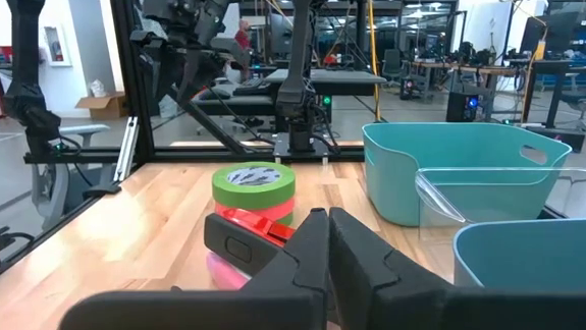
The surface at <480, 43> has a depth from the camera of 175 inches.
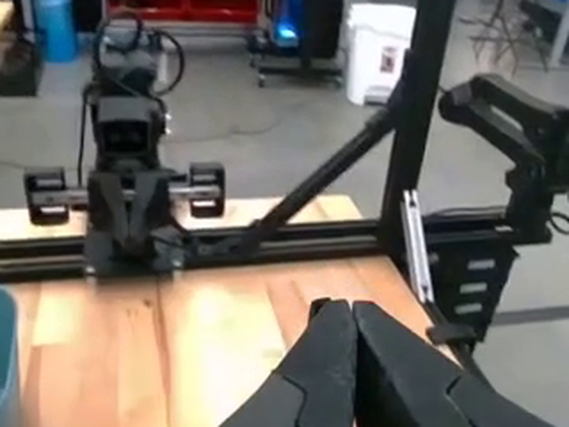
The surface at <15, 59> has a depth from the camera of 83 inches.
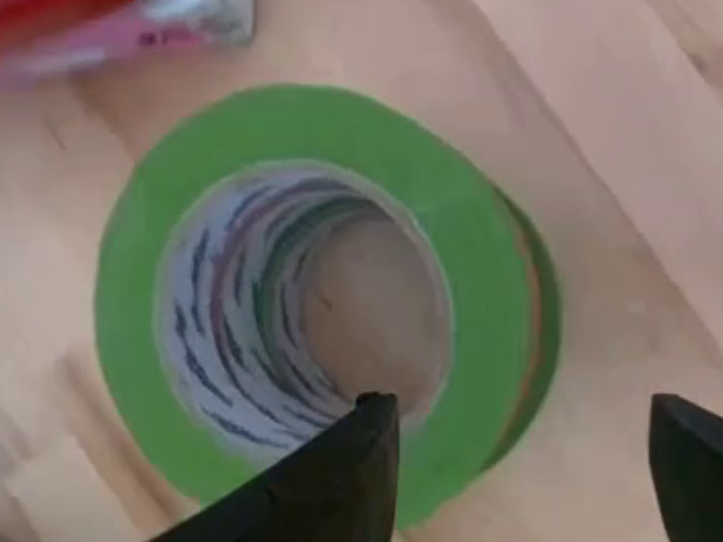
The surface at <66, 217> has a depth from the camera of 11 inches.
